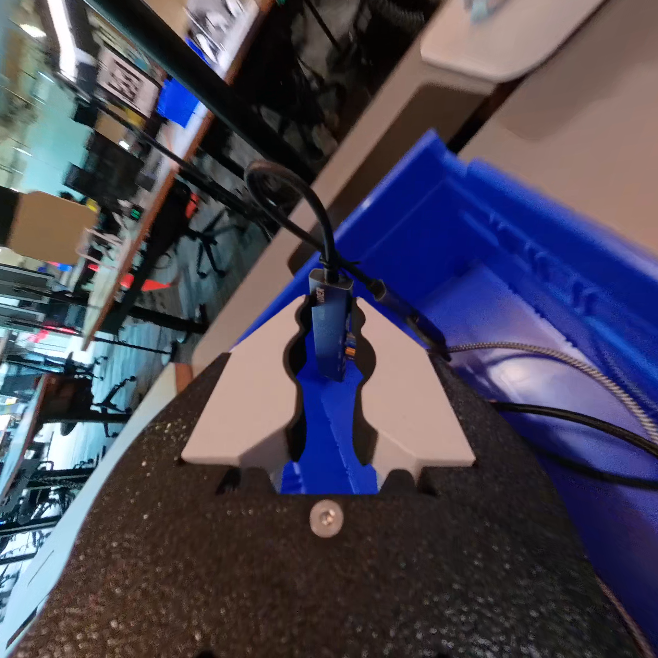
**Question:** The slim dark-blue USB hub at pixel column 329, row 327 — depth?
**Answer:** 14.4 cm.

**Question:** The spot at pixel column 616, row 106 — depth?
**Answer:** 17.7 cm.

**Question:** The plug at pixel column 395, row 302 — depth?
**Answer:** 13.9 cm.

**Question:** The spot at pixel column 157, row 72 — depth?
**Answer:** 178.3 cm.

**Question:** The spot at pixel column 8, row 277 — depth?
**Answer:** 176.8 cm.

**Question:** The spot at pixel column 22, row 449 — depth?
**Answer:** 202.5 cm.

